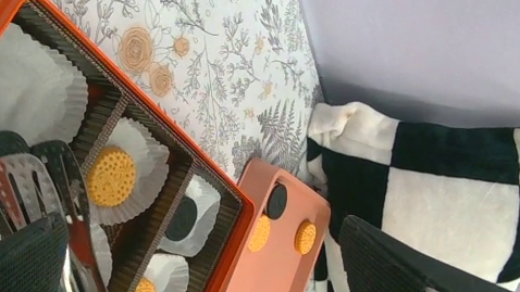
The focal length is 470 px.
Counting the black cookie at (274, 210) and the white paper liner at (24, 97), how many lie further left in the image than the white paper liner: one or none?
=> none
To shrink the gap between the black cookie and the white paper liner, which way in the picture should the black cookie be slid, right or left?
=> left
Measuring distance in pixels from the image's bottom edge, which of the black cookie or the white paper liner is closer?
=> the black cookie
